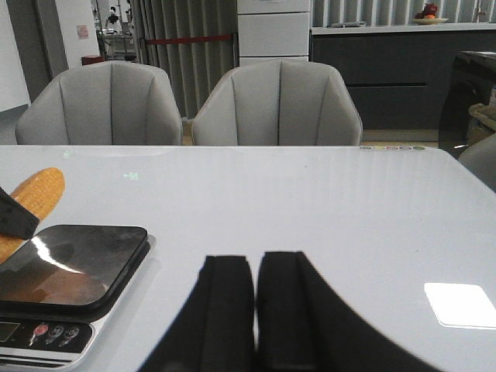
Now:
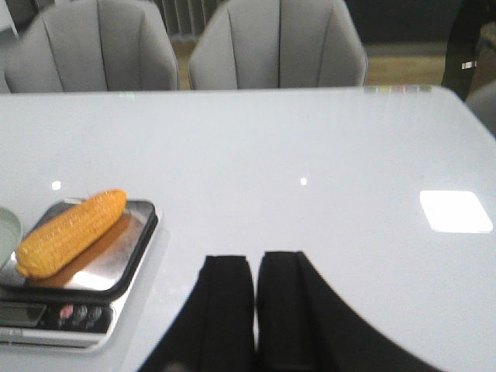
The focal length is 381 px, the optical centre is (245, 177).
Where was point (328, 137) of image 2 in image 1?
[326, 184]
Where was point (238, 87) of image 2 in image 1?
[238, 144]
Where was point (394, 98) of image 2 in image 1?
[389, 154]
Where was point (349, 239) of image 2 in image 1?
[348, 274]
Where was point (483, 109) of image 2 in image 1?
[477, 165]
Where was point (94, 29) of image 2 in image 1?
[106, 91]
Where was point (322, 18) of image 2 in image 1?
[319, 87]
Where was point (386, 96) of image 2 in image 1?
[382, 152]
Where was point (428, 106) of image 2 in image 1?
[423, 161]
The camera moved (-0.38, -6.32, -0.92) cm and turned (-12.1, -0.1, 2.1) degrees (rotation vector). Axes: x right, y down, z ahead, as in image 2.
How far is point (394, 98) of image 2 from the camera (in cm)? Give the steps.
Match in image 1: (389, 154)
Lens distortion: small
Without the rotation = (389, 154) rotated by (12.1, 0.1, -2.1) degrees = (393, 65)
Disparity in y = 65 - 98 = -33 px
Pixels from centre = 65 - 177 = -112 px
Depth = (focal length * move down - pixels from centre * move ahead) / disparity = (381 * (-6.32) - (-112) * (-0.92)) / (-33) = (-2407.92 - 103.04) / (-33) = -2510.96 / (-33) = 76.1 cm
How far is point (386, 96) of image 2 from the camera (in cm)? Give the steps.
Match in image 1: (382, 152)
Lens distortion: small
Without the rotation = (382, 152) rotated by (12.1, 0.1, -2.1) degrees = (386, 63)
Disparity in y = 63 - 96 = -33 px
Pixels from centre = 63 - 177 = -114 px
Depth = (focal length * move down - pixels from centre * move ahead) / disparity = (381 * (-6.32) - (-114) * (-0.92)) / (-33) = (-2407.92 - 104.88) / (-33) = -2512.8 / (-33) = 76.1 cm
